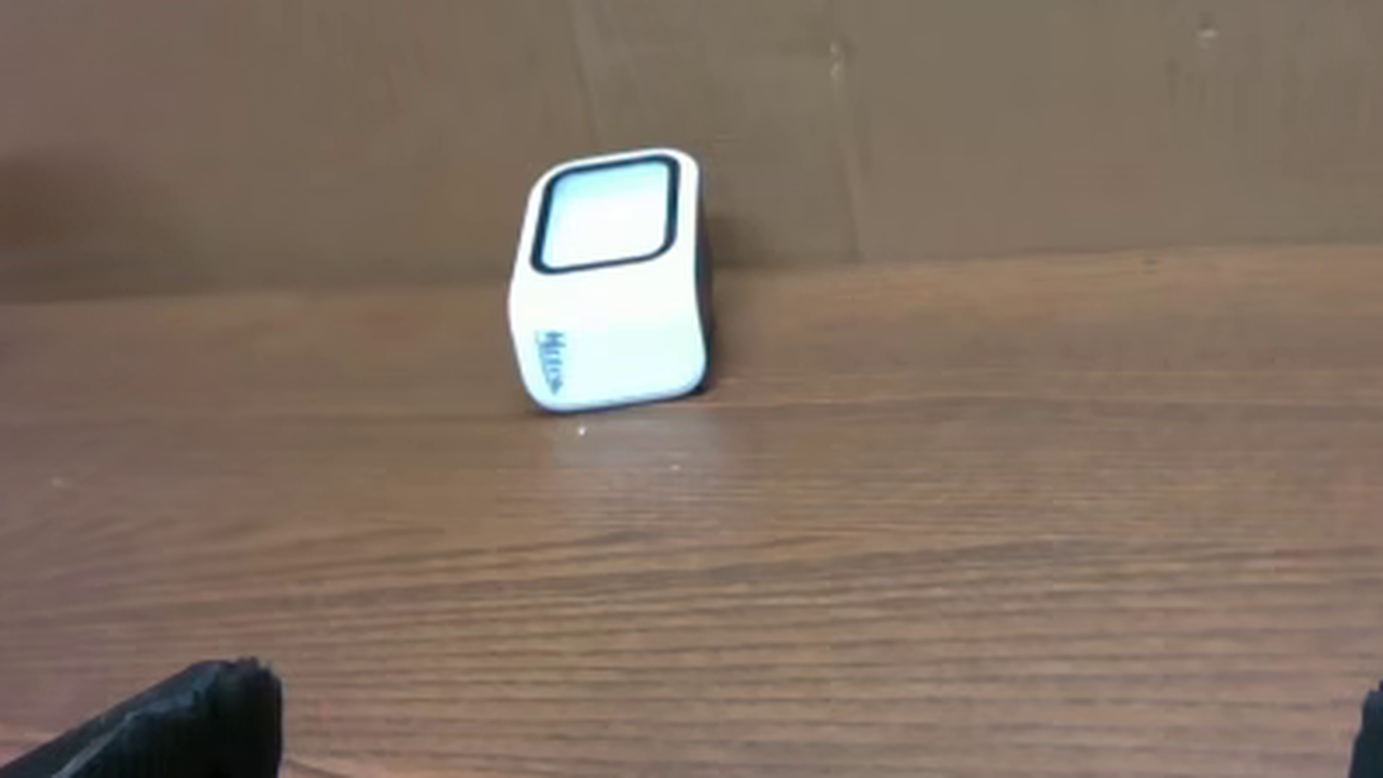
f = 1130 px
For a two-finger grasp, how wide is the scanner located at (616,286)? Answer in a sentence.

From the image, the width of the scanner located at (616,286) is estimated at 9.3 centimetres.

